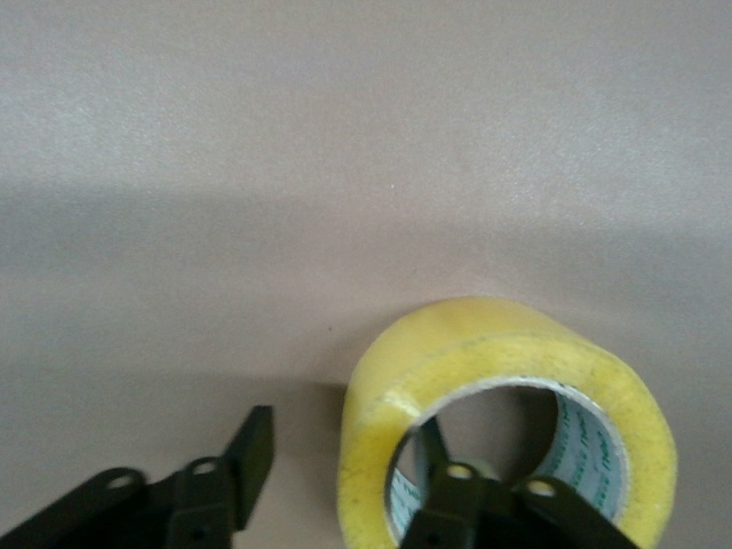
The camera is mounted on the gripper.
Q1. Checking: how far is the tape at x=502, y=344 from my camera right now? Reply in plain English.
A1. Its depth is about 0.132 m.

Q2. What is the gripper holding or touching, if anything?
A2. One finger reaches into the hole of the tape roll, but the gripper isn't closed on it.

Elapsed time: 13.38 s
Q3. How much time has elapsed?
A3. The elapsed time is 13.38 seconds.

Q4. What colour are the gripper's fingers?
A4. The gripper's fingers are black.

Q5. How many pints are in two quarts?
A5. There are four pints in two quarts.

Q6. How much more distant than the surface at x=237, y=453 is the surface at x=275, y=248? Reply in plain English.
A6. Close to 0.044 m.

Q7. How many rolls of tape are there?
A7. Just one roll

